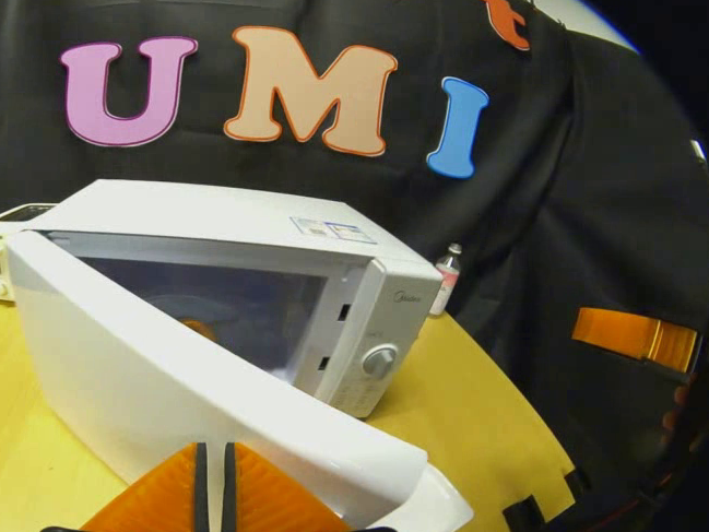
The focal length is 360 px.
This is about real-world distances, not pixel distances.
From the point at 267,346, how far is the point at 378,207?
18.23 inches

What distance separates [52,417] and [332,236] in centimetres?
38.6

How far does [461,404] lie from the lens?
517mm

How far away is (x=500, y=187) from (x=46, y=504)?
39.93 inches

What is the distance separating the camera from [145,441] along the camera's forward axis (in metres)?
0.159

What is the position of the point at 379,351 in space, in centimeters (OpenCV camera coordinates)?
(3.0, 9.8, 35.7)

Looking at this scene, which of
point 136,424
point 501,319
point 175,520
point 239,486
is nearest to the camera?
point 175,520

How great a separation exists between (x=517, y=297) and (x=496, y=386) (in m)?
0.492

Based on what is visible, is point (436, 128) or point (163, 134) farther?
point (436, 128)

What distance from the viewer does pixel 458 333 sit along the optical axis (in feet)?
2.464

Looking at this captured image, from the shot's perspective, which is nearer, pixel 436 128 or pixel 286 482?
pixel 286 482

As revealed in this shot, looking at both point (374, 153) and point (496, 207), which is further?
point (496, 207)

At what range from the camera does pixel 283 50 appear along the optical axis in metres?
0.559

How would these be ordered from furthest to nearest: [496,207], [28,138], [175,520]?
[496,207]
[28,138]
[175,520]

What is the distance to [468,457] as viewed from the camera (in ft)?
1.333

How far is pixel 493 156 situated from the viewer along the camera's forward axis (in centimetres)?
80.0

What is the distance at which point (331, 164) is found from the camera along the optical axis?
705 mm

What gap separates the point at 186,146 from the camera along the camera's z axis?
0.605 m

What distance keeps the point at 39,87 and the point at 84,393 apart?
30.41 inches

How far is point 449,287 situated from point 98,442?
704 millimetres

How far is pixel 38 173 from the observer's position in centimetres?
50.2

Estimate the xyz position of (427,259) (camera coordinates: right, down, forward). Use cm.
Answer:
(18.5, -2.1, 85.8)

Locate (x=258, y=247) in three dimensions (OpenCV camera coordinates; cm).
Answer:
(-7.9, -1.8, 28.3)
